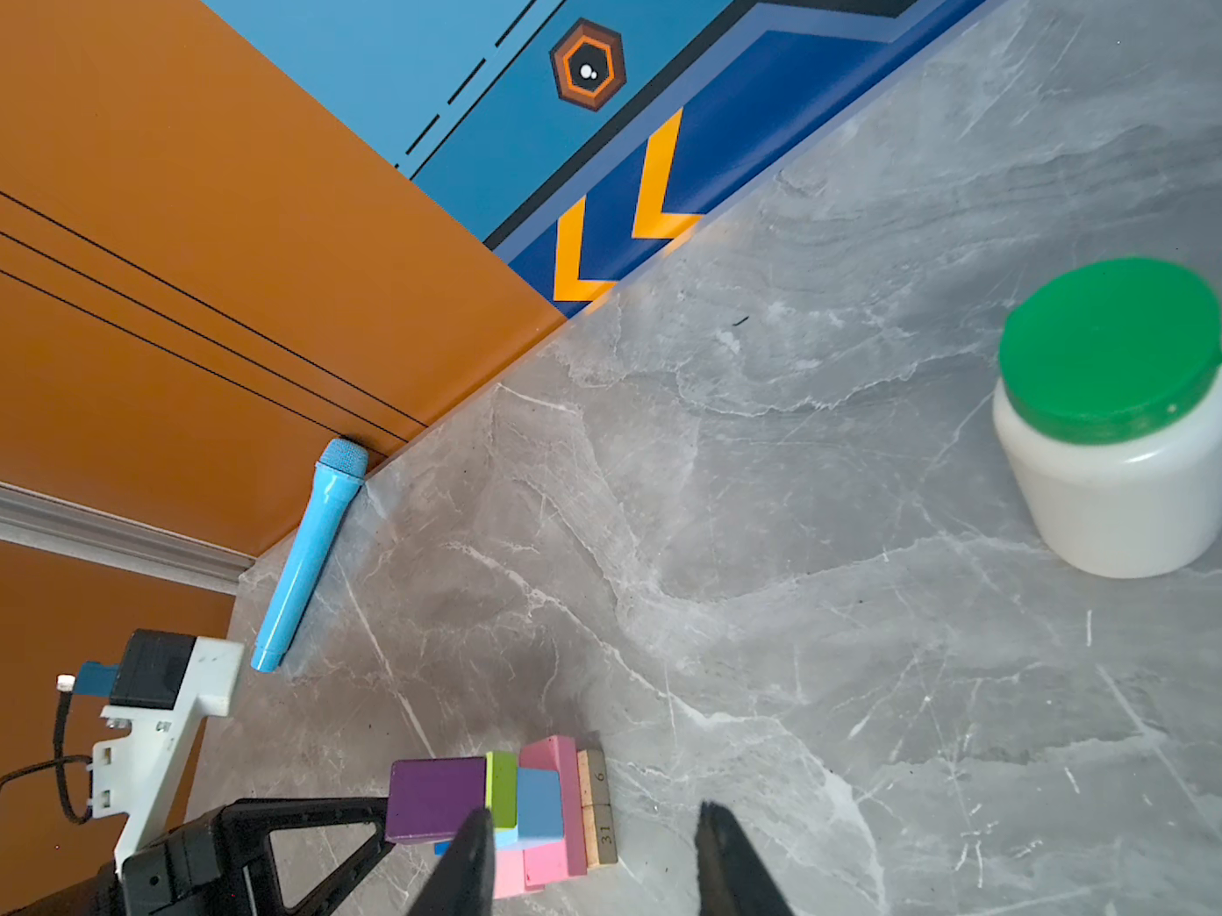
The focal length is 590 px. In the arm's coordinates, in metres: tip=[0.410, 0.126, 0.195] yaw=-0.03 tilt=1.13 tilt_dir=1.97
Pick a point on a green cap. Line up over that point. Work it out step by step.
Green cap: at (1116, 353)
Going straight down, the gripper lands at: (919, 838)
Error right in the image ≈ 0.093 m
Error up in the image ≈ 0.089 m
Image right, in the arm's axes = (cos(yaw), sin(yaw)) = (cos(-0.03), sin(-0.03)) = (1.000, -0.030)
Image up, in the arm's axes = (-sin(yaw), cos(yaw)) = (0.030, 1.000)
Move = error right * image right + error up * image up = 0.093 * (1.000, -0.030) + 0.089 * (0.030, 1.000) = (0.096, 0.086) m
Target = tip + move = (0.410, 0.126) + (0.096, 0.086) = (0.506, 0.212) m
Distance to move = sqrt(0.096^2 + 0.086^2) = 0.129 m
Lined up before moving (within 0.02 m)? 0.129 >= 0.02, so no
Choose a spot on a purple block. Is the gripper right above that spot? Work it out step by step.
Purple block: at (437, 788)
Going straight down, the gripper lands at: (919, 838)
Error right in the image ≈ -0.170 m
Error up in the image ≈ 0.020 m
Image right, in the arm's axes = (cos(yaw), sin(yaw)) = (cos(-0.03), sin(-0.03)) = (1.000, -0.030)
Image up, in the arm's axes = (-sin(yaw), cos(yaw)) = (0.030, 1.000)
Move = error right * image right + error up * image up = -0.170 * (1.000, -0.030) + 0.020 * (0.030, 1.000) = (-0.169, 0.025) m
Target = tip + move = (0.410, 0.126) + (-0.169, 0.025) = (0.241, 0.151) m
Distance to move = sqrt((-0.169)^2 + 0.025^2) = 0.171 m
Lined up (within 0.02 m)? 0.171 >= 0.02, so no
